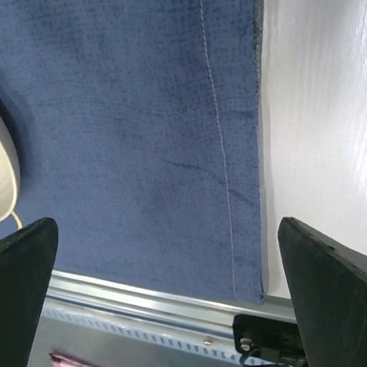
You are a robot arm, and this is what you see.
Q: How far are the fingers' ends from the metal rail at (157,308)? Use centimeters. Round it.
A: 28
